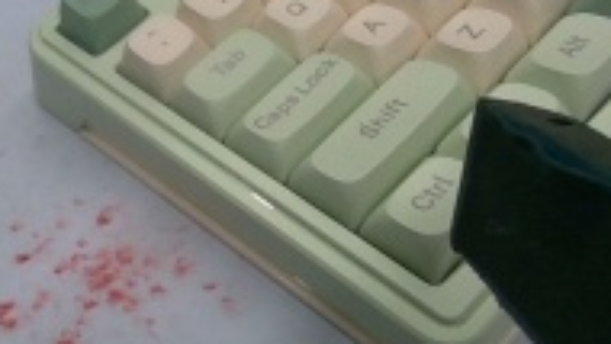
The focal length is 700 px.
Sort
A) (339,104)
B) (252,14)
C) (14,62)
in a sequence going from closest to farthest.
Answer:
(339,104) < (252,14) < (14,62)

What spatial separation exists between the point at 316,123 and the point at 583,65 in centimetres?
5.3

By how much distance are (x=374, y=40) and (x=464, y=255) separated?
7.0 centimetres

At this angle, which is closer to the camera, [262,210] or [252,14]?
[262,210]

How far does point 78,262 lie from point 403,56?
9.4 centimetres

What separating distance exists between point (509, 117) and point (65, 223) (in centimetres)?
12.3

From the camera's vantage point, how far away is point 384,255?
14.0cm

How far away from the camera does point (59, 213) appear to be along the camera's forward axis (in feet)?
0.60

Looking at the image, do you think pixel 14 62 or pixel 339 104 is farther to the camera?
pixel 14 62

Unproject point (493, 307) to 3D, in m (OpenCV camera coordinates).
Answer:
(0.033, 0.024, 0.134)

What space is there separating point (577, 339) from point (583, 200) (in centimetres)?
1.6

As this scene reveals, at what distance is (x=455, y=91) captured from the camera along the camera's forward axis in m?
0.15

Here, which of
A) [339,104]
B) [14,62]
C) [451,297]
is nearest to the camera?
[451,297]

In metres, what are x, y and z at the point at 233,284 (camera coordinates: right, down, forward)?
(-0.017, 0.027, 0.164)

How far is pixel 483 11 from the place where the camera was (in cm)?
16.6

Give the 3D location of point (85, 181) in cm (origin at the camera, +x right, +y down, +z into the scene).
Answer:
(-6.2, 0.3, 18.9)

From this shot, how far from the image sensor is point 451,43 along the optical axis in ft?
0.53

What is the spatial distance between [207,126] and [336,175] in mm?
35

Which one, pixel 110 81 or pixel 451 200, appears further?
pixel 110 81

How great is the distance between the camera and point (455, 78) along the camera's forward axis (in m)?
0.15

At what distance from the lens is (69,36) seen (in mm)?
182

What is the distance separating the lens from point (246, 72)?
16.2 centimetres

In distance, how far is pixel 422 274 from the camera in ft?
0.45
